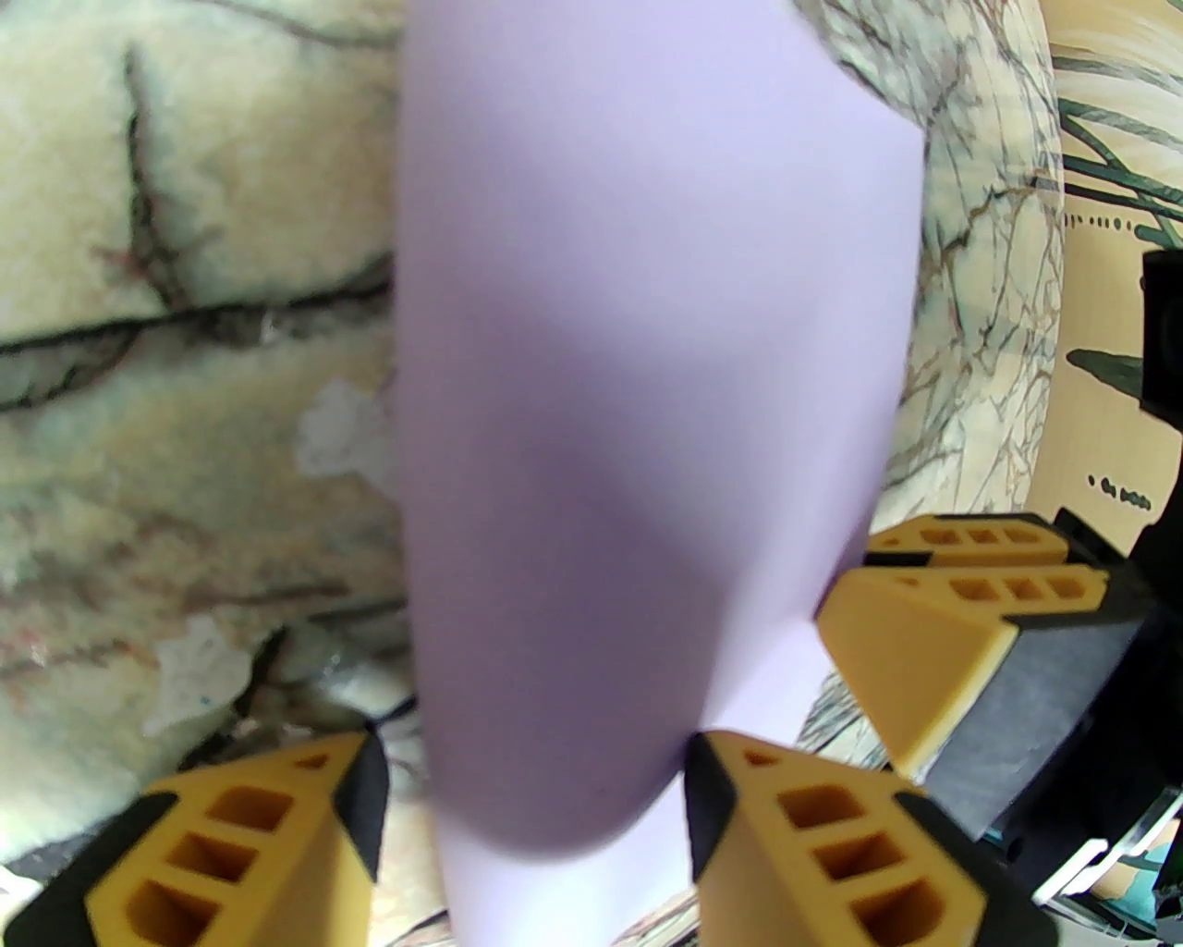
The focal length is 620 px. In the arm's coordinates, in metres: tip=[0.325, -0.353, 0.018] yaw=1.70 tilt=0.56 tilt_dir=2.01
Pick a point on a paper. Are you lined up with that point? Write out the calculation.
Paper: at (659, 218)
Where the gripper would land: (503, 740)
Error right in the picture ≈ 0.006 m
Error up in the picture ≈ 0.077 m
Picture right, in the arm's axes = (cos(yaw), sin(yaw)) = (cos(1.70), sin(1.70)) = (-0.129, 0.992)
Picture up, in the arm's axes = (-sin(yaw), cos(yaw)) = (-0.992, -0.129)
Move = error right · picture right + error up · picture up = 0.006 · (-0.129, 0.992) + 0.077 · (-0.992, -0.129) = (-0.077, -0.004) m
Target = tip + move = (0.325, -0.353) + (-0.077, -0.004) = (0.248, -0.357) m
Distance to move = √((-0.077)² + (-0.004)²) = 0.077 m
Lined up (within 0.02 m)? 0.077 ≥ 0.02, so no
